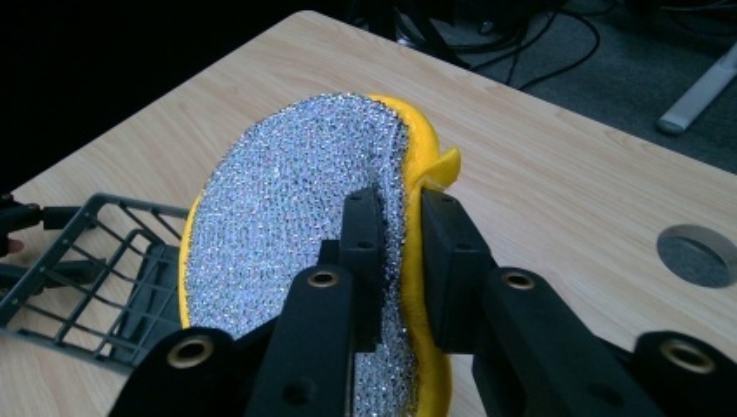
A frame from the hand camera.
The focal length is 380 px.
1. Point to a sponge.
(298, 216)
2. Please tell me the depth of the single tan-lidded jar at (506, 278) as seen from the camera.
not visible
